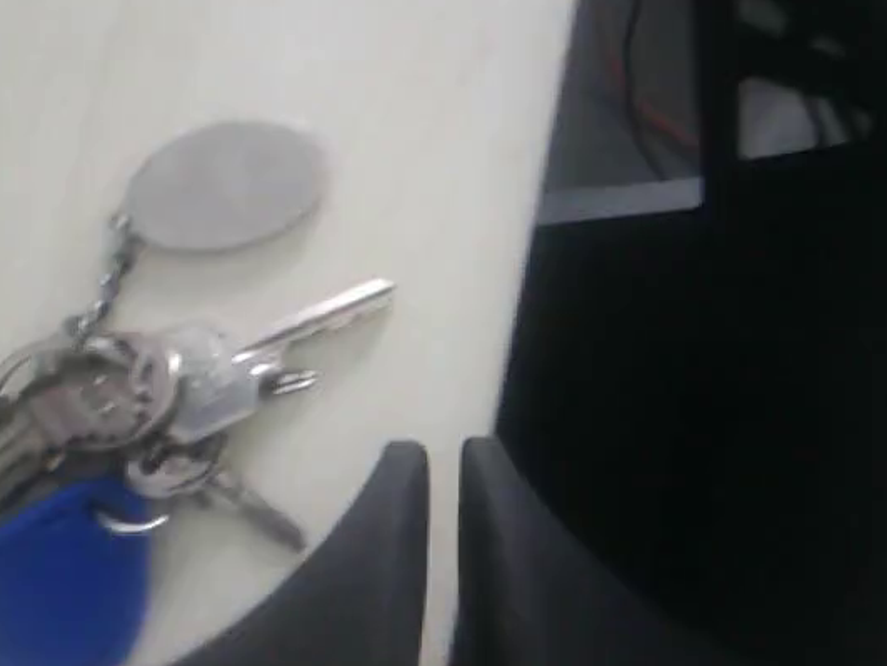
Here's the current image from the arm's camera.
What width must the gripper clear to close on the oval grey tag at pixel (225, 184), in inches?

1 in.

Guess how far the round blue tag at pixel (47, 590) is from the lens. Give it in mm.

136 mm.

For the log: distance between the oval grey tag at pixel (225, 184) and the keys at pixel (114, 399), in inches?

2 in.

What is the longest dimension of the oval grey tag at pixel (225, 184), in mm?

36 mm.

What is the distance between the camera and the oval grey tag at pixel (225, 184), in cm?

16 cm.

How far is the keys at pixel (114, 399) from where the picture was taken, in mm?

142 mm.

